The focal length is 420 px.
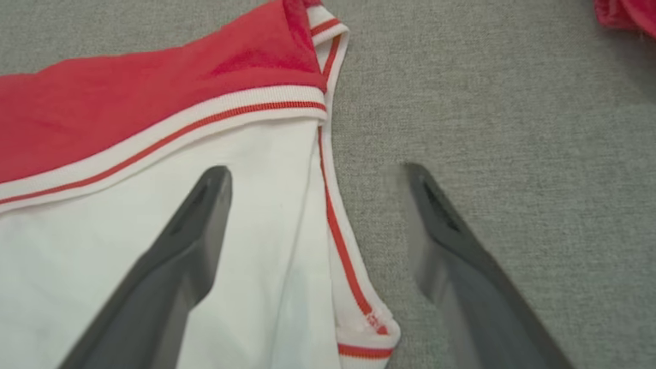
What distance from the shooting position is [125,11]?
23.3 cm

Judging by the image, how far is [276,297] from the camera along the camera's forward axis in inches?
6.00

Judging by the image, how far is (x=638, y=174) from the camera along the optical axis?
0.549 feet

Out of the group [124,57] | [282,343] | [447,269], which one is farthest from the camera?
[124,57]

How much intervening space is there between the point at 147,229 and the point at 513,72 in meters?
0.170

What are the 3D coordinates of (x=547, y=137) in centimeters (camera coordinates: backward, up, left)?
(-17.6, 1.9, -8.9)

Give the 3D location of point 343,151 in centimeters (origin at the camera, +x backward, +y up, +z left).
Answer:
(-18.2, 1.4, -0.7)

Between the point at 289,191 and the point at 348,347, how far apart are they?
6.0cm

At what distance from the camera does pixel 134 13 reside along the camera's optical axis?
0.759ft

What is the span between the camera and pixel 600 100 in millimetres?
179

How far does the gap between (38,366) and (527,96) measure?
215mm

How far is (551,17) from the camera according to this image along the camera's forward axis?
198 millimetres

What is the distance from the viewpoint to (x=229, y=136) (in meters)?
0.175

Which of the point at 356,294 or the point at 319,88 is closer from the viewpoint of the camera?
the point at 356,294

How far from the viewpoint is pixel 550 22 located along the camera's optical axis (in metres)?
0.197

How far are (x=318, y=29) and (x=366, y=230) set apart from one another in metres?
0.094

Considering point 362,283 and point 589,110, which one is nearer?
point 362,283

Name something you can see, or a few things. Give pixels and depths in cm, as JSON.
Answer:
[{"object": "white sleeve", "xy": [92, 281], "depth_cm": 15.9}]
